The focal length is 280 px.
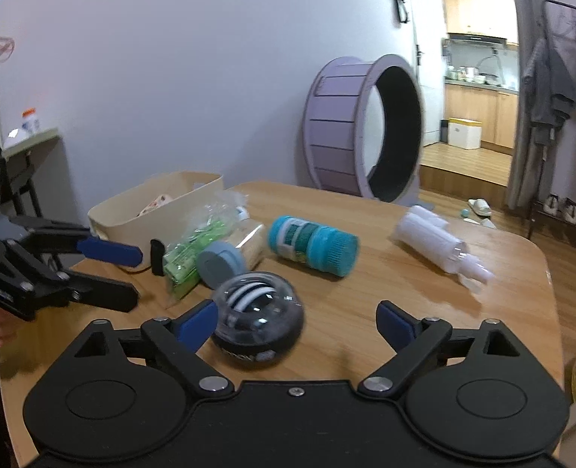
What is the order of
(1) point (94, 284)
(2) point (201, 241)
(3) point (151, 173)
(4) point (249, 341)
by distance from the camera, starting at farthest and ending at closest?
(3) point (151, 173), (2) point (201, 241), (4) point (249, 341), (1) point (94, 284)

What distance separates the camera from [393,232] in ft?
1.17

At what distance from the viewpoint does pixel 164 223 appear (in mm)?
324

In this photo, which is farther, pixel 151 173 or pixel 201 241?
pixel 151 173

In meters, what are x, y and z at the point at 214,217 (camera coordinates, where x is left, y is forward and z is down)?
(0.083, 0.313, -0.019)

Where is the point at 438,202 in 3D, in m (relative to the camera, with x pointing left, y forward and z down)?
(-1.015, 1.694, -0.213)

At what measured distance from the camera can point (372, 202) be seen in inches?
17.69

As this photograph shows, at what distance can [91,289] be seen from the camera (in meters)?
0.13

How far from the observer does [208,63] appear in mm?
894

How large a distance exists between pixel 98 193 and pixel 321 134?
0.91 metres

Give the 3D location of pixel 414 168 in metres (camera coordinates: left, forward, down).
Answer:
(-0.762, 1.541, -0.399)

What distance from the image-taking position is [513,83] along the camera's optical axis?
2.24m

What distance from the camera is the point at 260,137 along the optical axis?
3.886 ft

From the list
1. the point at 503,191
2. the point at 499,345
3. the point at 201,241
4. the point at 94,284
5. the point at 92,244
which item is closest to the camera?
the point at 499,345

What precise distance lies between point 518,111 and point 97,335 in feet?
6.62

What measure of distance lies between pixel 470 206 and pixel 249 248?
180.6 cm

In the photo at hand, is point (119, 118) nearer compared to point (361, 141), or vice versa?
point (119, 118)

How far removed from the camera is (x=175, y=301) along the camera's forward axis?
26.9cm

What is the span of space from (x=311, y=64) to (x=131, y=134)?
937 millimetres

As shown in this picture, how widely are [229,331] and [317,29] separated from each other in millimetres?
1517

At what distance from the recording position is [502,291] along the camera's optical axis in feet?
0.74

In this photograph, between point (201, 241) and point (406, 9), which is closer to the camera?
point (201, 241)

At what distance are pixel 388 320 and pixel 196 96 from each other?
40.99 inches
